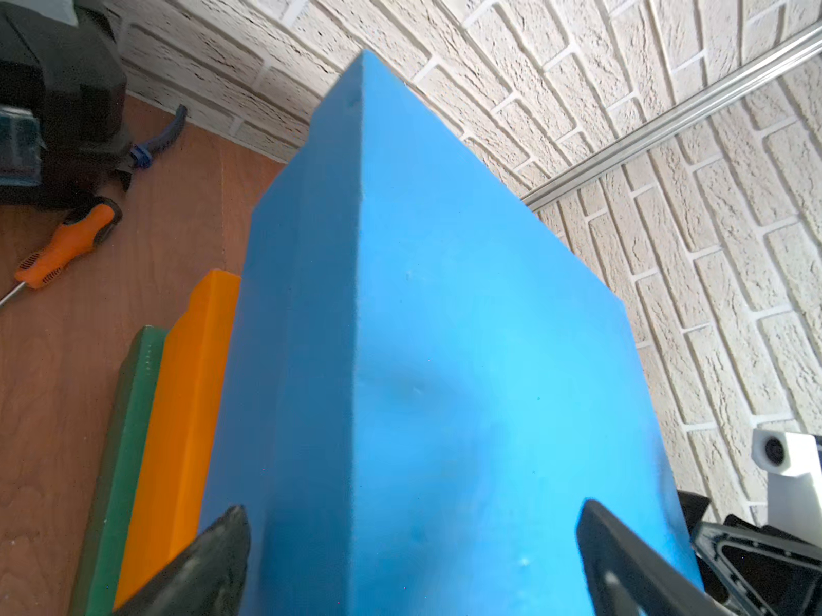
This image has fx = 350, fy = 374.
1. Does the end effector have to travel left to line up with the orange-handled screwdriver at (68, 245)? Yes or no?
yes
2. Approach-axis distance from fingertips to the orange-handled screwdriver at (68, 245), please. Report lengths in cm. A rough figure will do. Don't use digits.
twenty-four centimetres
